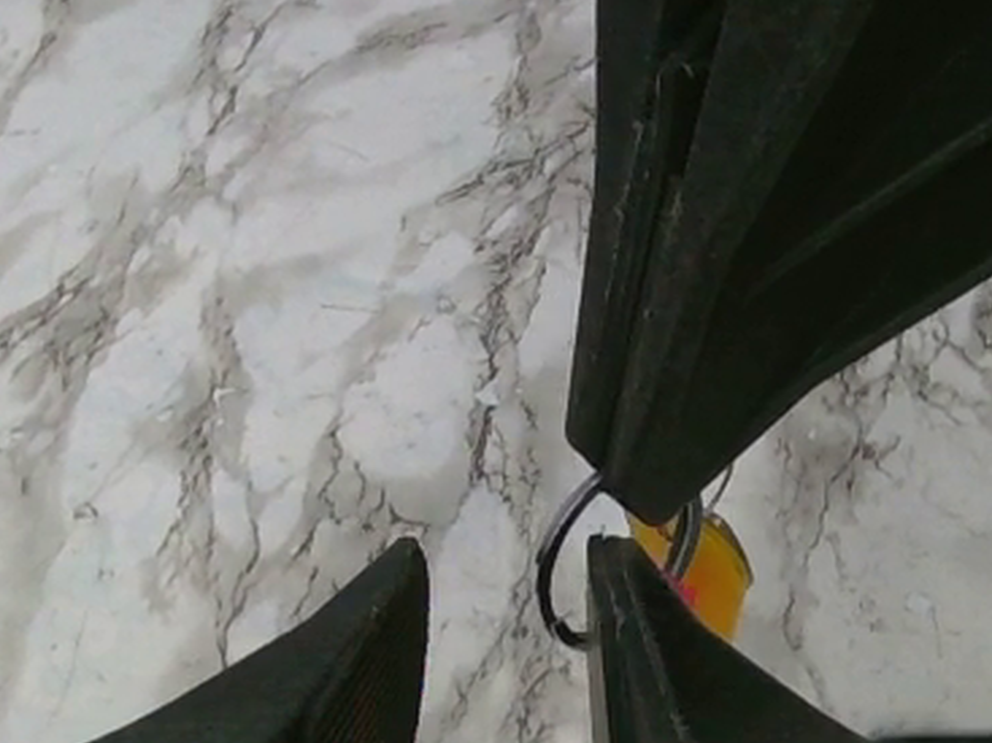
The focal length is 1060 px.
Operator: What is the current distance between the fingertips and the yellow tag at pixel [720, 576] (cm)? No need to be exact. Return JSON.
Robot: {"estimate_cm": 3}
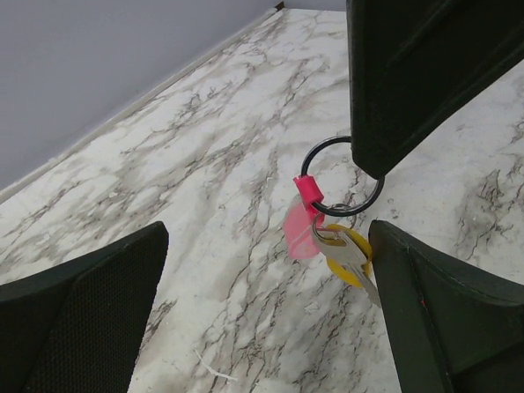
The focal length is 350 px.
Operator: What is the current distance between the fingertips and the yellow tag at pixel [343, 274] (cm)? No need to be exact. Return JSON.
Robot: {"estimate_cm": 4}
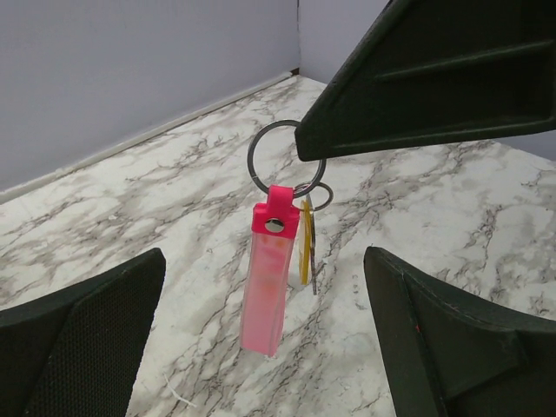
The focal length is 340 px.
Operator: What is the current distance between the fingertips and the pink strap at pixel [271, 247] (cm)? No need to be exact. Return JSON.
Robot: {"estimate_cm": 1}
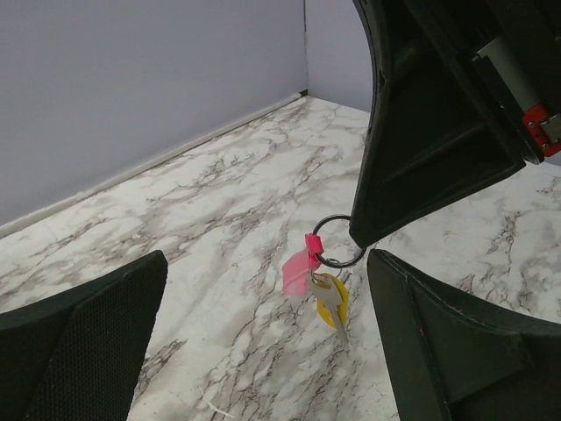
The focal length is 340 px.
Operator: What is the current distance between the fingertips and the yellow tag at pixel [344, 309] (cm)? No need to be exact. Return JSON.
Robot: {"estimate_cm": 8}
